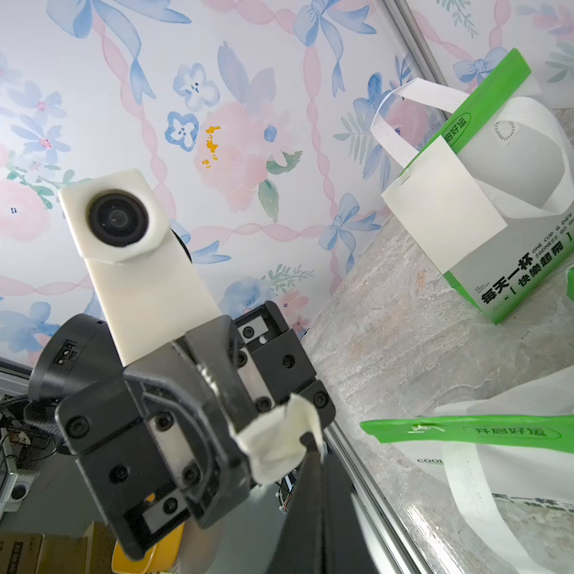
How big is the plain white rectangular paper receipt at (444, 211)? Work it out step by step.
Actual size ≈ 12.5 cm
Endpoints: (410, 166), (474, 250)
Apparent size = √((474 − 410)² + (250 − 166)²) = 106 px
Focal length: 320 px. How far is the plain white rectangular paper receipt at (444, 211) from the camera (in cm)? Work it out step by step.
Depth = focal length × actual size ÷ apparent size = 320 × 12.5 ÷ 106 = 37.7 cm
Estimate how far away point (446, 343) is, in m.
0.545
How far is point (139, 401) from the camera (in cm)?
11.8
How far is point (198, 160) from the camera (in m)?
0.609
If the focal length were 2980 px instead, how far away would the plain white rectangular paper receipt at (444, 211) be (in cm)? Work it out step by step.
Depth = focal length × actual size ÷ apparent size = 2980 × 12.5 ÷ 106 = 351.4 cm
